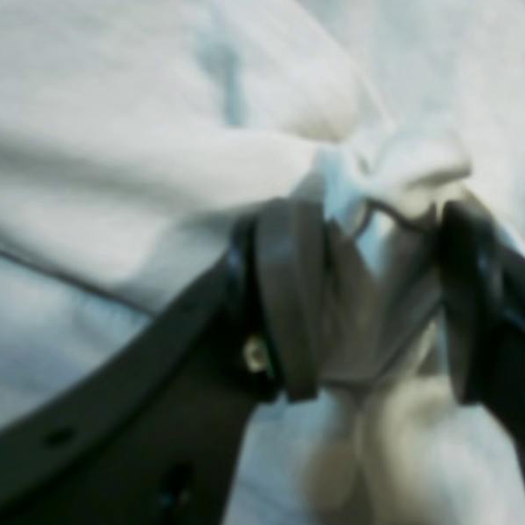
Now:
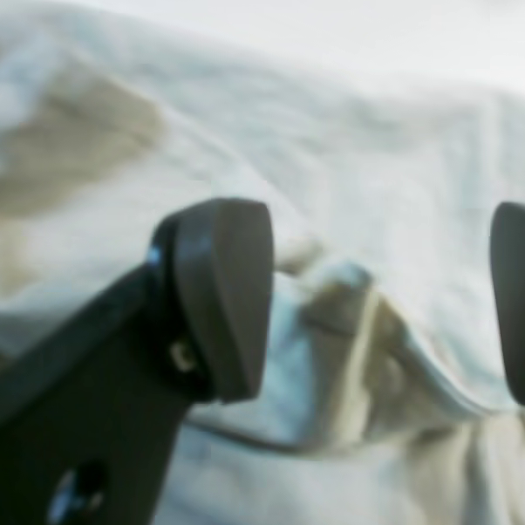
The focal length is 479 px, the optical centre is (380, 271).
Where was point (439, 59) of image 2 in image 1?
out of view
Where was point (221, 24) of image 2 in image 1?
out of view
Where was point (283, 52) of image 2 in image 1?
out of view
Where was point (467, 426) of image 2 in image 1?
out of view
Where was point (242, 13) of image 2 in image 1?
out of view
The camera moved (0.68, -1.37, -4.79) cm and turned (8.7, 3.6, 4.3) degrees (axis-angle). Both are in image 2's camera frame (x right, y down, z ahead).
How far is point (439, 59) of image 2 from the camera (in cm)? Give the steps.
In image 1: out of view, so can't triangulate
Depth by eye ≈ 19.3 cm
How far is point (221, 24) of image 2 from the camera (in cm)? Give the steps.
In image 1: out of view, so can't triangulate
Depth by eye ≈ 18.3 cm
